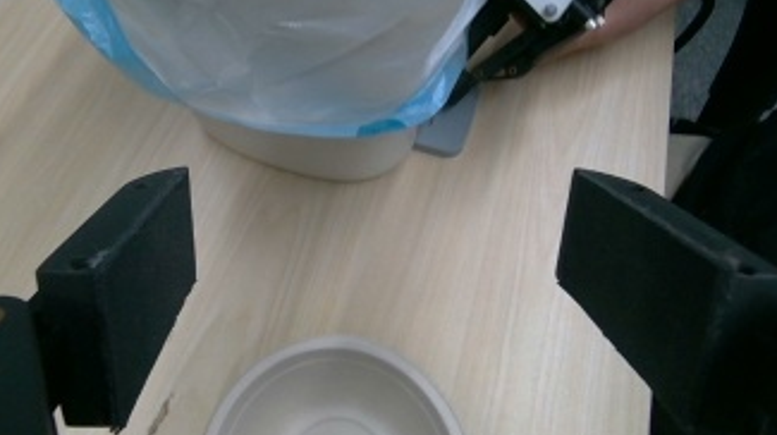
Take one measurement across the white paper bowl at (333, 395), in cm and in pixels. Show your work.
Actual size ≈ 10.6 cm
Edge pixels: (230, 394), (438, 394)
Size in pixels = 438 - 230 = 208 px
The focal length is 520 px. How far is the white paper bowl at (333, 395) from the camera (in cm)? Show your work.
Distance from the camera = focal length * actual size / size in pixels = 520 * 10.6 / 208 = 26.5 cm
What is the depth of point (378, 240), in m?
0.349
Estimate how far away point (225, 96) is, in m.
0.244
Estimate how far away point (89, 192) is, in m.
0.385
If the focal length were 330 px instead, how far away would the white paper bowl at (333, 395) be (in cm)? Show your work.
Distance from the camera = focal length * actual size / size in pixels = 330 * 10.6 / 208 = 16.8 cm
